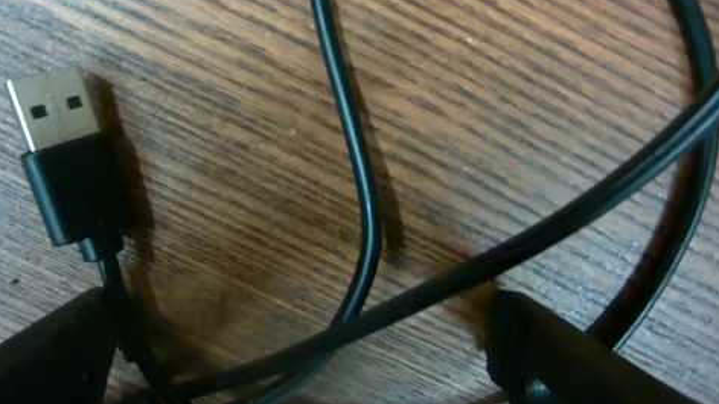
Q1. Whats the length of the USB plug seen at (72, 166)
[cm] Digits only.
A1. 3.6

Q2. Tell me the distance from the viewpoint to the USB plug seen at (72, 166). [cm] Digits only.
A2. 8.9

